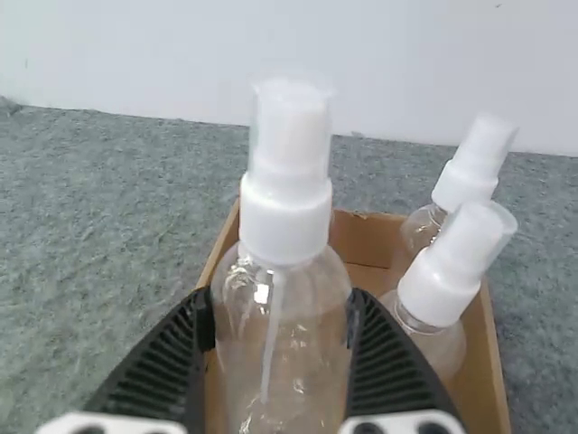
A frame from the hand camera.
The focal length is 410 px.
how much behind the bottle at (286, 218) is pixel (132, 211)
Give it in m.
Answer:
approximately 0.232 m
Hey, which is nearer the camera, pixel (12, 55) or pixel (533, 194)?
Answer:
pixel (533, 194)
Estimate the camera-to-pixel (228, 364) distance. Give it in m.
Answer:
approximately 0.130 m
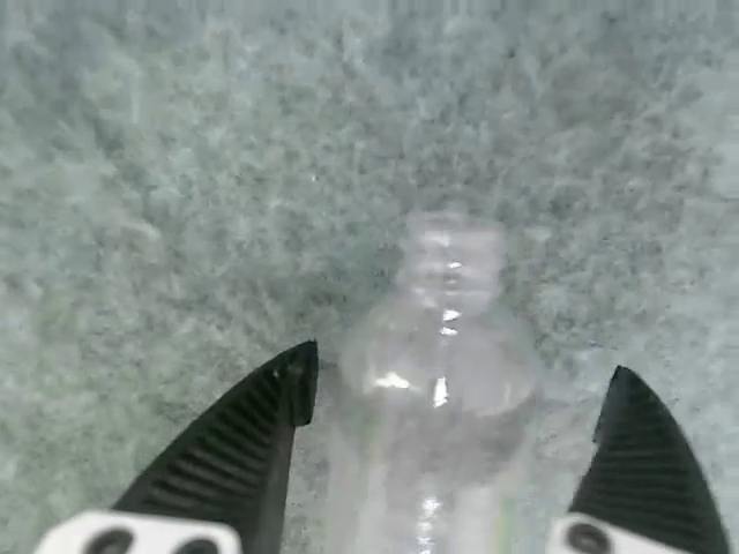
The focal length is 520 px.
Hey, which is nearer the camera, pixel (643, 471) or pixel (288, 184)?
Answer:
pixel (643, 471)
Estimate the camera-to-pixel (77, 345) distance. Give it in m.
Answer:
approximately 0.121 m
